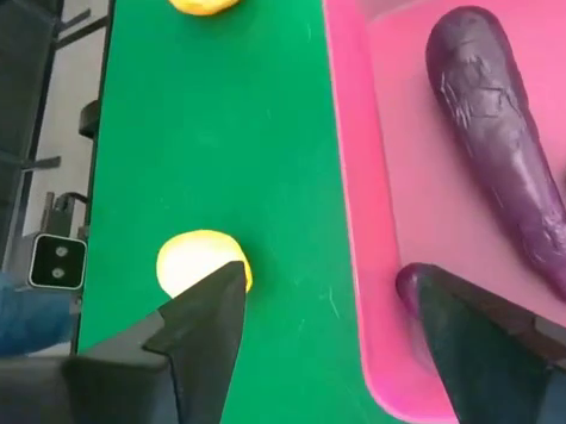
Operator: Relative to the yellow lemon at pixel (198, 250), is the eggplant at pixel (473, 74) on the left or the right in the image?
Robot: right
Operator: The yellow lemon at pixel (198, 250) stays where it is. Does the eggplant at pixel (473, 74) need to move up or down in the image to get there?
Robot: down
